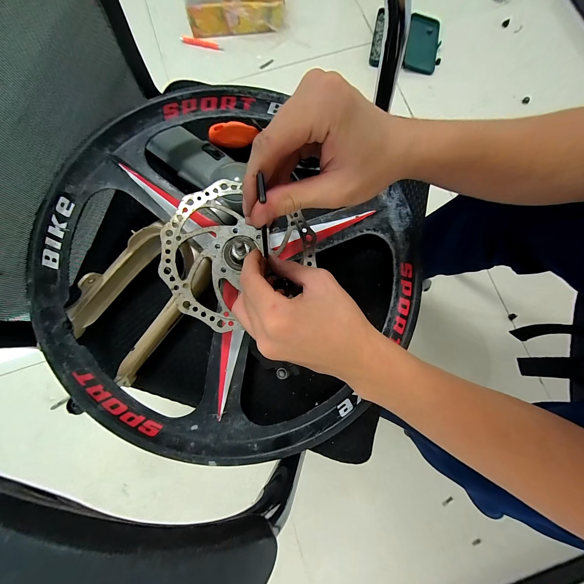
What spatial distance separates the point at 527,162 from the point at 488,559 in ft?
3.208

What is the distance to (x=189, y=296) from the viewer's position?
0.244 m

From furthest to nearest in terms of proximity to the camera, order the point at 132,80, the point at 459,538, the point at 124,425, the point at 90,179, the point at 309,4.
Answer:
1. the point at 309,4
2. the point at 459,538
3. the point at 132,80
4. the point at 90,179
5. the point at 124,425

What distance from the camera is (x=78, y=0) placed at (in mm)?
305

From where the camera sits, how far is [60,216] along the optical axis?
0.875ft

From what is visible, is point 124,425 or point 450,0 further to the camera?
point 450,0

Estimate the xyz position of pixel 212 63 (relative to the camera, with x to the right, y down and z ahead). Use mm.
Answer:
(-309, -884, 985)

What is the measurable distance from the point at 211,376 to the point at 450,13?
1529 millimetres

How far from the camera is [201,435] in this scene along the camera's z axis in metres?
0.261

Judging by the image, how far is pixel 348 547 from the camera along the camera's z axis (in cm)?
70.5

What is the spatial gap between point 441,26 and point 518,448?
1.437m

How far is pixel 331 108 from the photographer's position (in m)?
0.137

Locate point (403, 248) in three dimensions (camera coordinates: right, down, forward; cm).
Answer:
(13.7, -5.3, 31.2)

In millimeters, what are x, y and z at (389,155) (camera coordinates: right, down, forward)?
(63, -89, 165)

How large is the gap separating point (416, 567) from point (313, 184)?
99.8 centimetres

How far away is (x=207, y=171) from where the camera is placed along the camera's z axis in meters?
0.324

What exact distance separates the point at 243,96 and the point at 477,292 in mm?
873

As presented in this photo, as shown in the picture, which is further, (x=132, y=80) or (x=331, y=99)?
(x=132, y=80)

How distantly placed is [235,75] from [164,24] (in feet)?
1.294

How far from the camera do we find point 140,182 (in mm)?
281

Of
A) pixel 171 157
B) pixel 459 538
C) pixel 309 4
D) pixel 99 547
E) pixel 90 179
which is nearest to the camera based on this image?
pixel 99 547

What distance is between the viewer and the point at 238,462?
0.253 m
